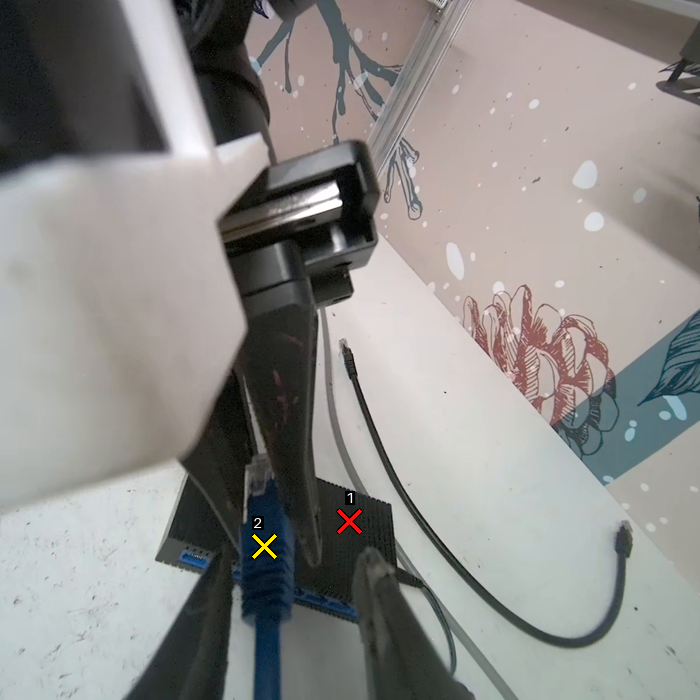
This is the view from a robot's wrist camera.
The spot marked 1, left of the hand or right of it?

right

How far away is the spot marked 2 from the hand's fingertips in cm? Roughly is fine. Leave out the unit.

1

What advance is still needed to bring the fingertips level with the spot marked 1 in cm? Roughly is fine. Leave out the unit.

12

